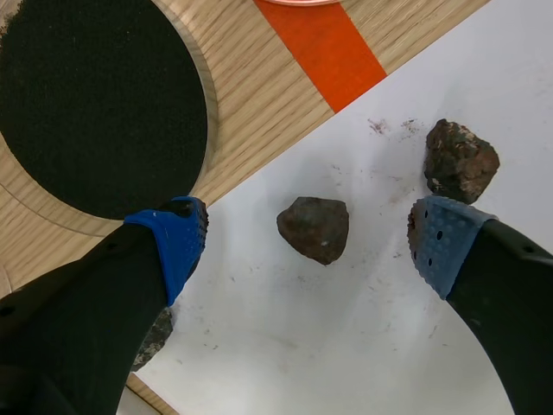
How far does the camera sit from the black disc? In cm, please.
12.0 cm.
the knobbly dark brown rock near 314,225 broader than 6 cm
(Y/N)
N.
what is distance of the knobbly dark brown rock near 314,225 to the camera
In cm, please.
11.3 cm.
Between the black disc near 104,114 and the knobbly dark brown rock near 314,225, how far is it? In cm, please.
8.3 cm.
